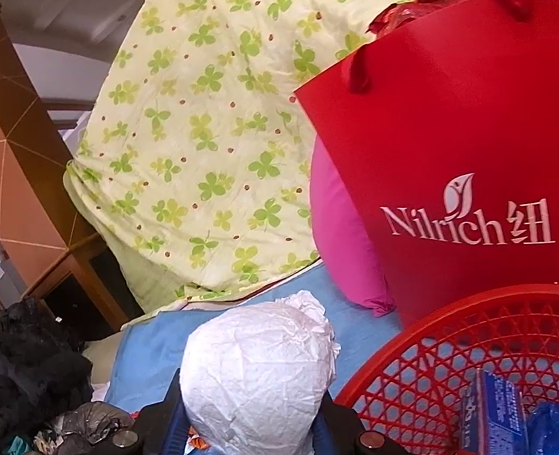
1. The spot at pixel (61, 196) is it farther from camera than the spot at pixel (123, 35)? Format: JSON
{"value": false}
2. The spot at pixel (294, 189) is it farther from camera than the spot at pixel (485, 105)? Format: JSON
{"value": true}
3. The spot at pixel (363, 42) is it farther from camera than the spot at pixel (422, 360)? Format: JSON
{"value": true}
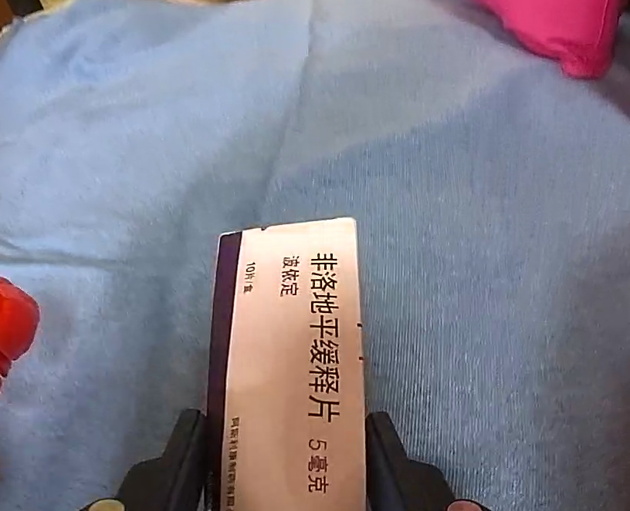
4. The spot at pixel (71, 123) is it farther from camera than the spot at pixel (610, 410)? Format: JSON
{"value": true}
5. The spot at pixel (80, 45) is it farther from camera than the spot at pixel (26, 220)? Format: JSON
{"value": true}
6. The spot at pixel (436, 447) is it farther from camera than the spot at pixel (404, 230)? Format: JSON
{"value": false}
